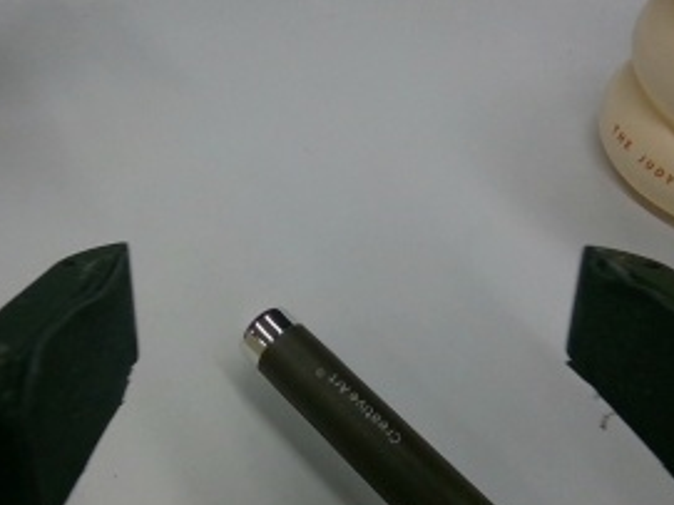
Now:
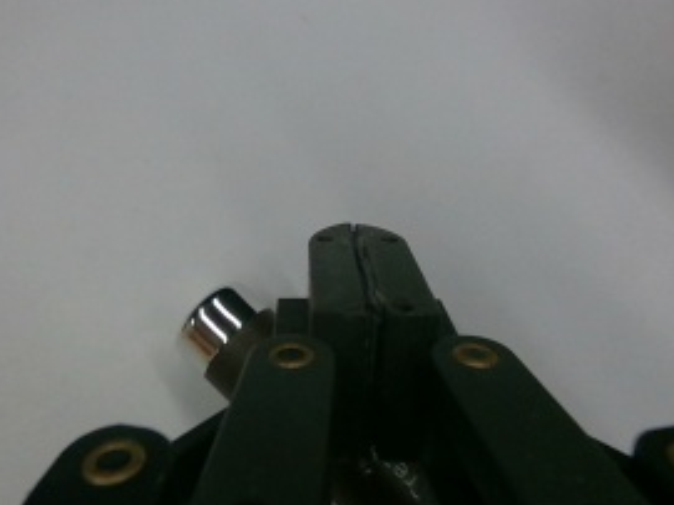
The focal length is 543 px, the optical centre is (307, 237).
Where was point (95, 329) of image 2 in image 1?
[177, 339]
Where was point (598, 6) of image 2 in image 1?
[528, 129]
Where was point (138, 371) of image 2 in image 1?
[206, 366]
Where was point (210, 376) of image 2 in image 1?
[261, 366]
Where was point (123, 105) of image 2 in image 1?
[194, 196]
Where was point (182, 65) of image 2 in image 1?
[234, 171]
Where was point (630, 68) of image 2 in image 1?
[547, 170]
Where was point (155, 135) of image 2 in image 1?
[217, 216]
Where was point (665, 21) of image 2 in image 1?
[576, 139]
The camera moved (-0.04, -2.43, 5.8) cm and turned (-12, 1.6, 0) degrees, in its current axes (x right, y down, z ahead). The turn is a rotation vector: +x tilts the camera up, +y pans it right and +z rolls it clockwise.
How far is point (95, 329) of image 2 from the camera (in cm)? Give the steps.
Same point in image 1: (177, 339)
Lens distortion: small
With the camera's turn undone = (177, 339) rotated by (12, -1.6, 0) degrees = (163, 224)
Parallax in y = 224 - 329 = -105 px
Pixels from centre = 224 - 237 = -13 px
Depth = (focal length * move down - pixels from centre * move ahead) / parallax = (543 * (-2.43) - (-13) * 5.8) / (-105) = (-1319.49 - (-75.4)) / (-105) = -1244.09 / (-105) = 11.8 cm
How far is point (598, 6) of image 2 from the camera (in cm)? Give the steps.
Same point in image 1: (528, 129)
Lens distortion: small
With the camera's turn undone = (528, 129) rotated by (12, -1.6, 0) degrees = (525, 6)
Parallax in x = 525 - 598 = -73 px
Pixels from centre = 525 - 307 = 218 px
Depth = (focal length * move right - pixels from centre * move ahead) / parallax = (543 * (-0.04) - 218 * 5.8) / (-73) = (-21.72 - 1264.4) / (-73) = -1286.12 / (-73) = 17.6 cm
